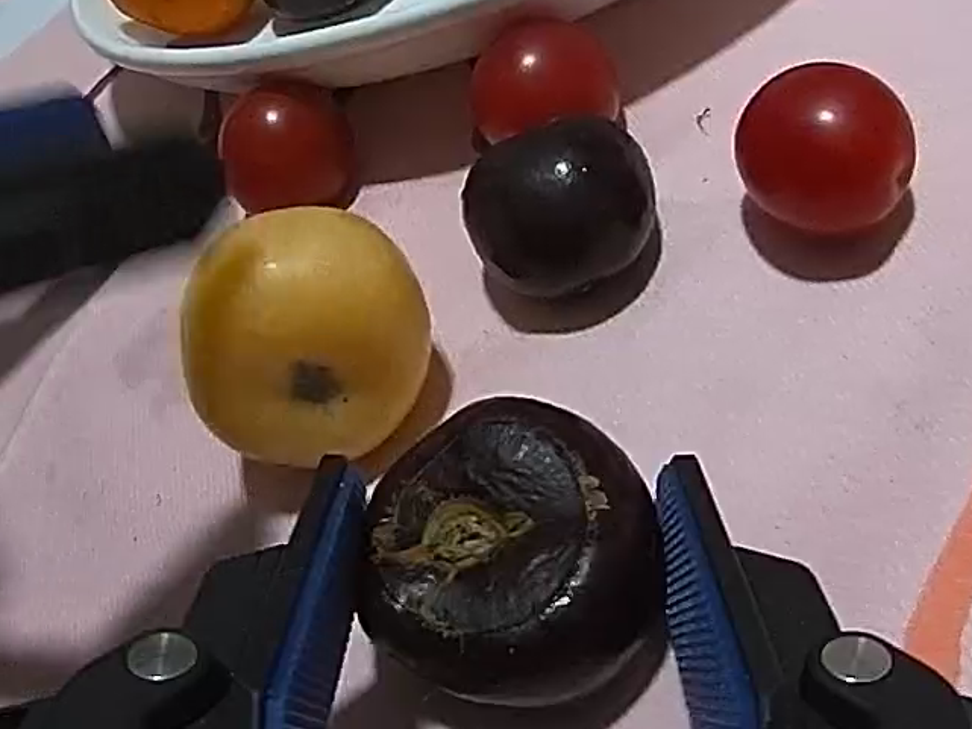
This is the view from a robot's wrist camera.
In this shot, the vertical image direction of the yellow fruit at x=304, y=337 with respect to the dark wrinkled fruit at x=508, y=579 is up.
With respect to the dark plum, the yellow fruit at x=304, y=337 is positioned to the left in the frame.
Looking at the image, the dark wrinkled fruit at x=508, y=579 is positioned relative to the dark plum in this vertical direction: down.
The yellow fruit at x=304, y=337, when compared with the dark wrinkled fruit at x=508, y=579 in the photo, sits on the left.
